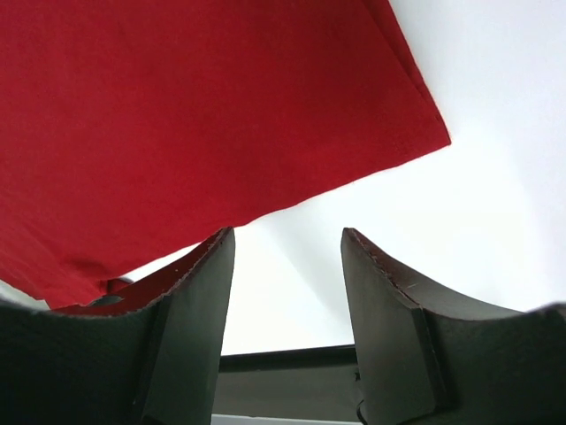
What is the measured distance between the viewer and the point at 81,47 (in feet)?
0.720

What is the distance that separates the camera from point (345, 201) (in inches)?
9.44

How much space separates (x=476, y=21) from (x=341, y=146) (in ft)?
0.309

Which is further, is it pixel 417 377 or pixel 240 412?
pixel 240 412

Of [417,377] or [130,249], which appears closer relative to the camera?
[417,377]

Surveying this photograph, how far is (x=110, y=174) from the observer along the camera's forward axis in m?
0.284

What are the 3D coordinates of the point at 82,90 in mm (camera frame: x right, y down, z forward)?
(-145, -88, 241)

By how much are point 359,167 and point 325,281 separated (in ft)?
0.376

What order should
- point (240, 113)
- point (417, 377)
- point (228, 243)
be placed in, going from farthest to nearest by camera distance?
1. point (240, 113)
2. point (228, 243)
3. point (417, 377)

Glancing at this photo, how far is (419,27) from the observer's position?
0.171m

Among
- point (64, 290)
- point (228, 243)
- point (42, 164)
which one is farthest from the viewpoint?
point (64, 290)

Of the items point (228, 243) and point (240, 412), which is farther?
point (240, 412)

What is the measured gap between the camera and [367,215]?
24.1 centimetres

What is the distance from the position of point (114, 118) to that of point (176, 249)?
4.98 inches

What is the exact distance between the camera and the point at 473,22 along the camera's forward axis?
0.163 m

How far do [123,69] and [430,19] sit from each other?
18.9 centimetres

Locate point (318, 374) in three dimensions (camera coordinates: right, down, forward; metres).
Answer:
(0.039, 0.179, 0.368)

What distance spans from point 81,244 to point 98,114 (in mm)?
173

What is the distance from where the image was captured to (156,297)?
0.249ft

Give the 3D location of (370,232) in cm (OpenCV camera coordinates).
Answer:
(6.5, 1.4, 24.9)

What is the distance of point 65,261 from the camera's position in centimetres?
39.3

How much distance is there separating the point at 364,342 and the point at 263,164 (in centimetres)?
15.3

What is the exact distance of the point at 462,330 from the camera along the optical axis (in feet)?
0.161
